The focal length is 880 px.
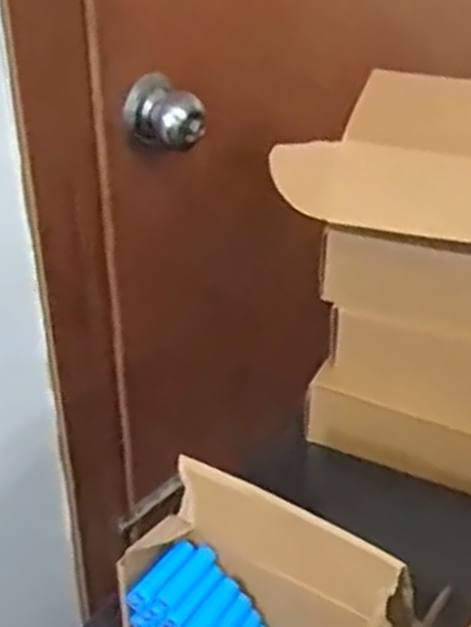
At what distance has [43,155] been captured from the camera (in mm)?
776

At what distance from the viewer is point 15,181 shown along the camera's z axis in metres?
0.766

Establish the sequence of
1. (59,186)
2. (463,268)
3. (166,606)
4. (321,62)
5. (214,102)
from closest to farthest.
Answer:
(166,606), (463,268), (59,186), (214,102), (321,62)

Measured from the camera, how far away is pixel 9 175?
2.487ft

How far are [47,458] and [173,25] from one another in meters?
0.457

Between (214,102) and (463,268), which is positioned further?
(214,102)

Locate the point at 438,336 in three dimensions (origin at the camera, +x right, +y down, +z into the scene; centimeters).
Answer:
(17.2, 2.0, 75.2)

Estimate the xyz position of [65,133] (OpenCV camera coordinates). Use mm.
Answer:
(-149, -158, 778)

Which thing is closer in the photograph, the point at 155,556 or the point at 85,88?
the point at 155,556

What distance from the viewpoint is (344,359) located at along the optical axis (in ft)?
2.550

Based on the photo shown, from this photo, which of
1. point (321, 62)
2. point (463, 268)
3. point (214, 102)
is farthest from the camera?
point (321, 62)

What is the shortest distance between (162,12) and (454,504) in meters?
0.546

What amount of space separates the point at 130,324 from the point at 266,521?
513mm

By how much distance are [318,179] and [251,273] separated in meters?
0.386

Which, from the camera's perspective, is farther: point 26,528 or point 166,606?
point 26,528

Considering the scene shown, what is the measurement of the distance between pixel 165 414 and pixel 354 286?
46.4 centimetres

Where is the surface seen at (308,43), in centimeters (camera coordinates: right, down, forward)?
(8.3, -30.6, 101.2)

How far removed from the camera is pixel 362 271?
0.750m

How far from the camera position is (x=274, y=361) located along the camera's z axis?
1175 millimetres

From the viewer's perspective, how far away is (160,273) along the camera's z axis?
3.379 ft

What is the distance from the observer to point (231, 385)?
3.829 ft

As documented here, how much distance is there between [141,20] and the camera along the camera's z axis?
79.8cm

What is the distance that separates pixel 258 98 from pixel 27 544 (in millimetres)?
550
